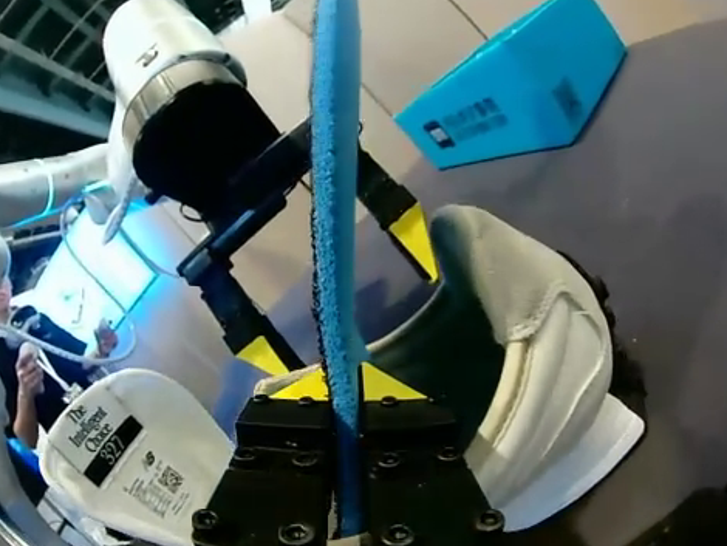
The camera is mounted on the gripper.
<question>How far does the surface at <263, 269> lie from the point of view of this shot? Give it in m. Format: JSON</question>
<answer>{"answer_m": 1.73}</answer>
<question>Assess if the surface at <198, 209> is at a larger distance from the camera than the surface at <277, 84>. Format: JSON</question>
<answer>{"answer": false}</answer>
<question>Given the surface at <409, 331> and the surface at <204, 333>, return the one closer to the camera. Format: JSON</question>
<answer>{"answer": "surface at <409, 331>"}</answer>
